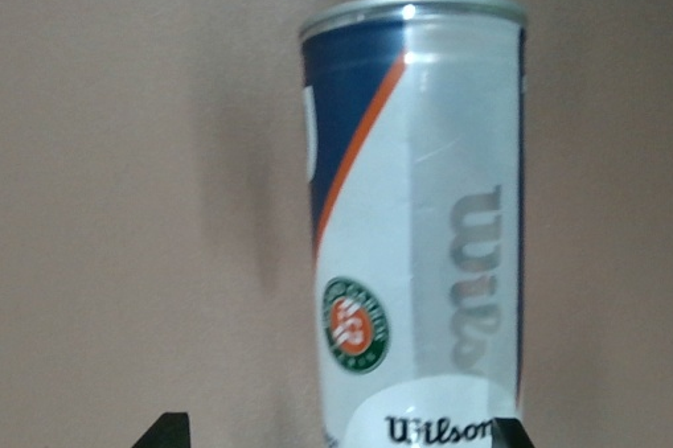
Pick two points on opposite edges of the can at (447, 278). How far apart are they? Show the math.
Real size: about 6.6 cm
Endpoints: (315, 278), (521, 278)
Size in the image = 521 - 315 = 206 px
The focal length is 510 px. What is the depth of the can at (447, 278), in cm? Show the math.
Depth = focal length * real size / size in the image = 510 * 6.6 / 206 = 16.3 cm
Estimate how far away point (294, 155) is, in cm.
21.3
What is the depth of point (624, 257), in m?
0.22
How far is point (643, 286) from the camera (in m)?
0.22
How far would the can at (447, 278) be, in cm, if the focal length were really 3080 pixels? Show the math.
Depth = focal length * real size / size in the image = 3080 * 6.6 / 206 = 98.7 cm
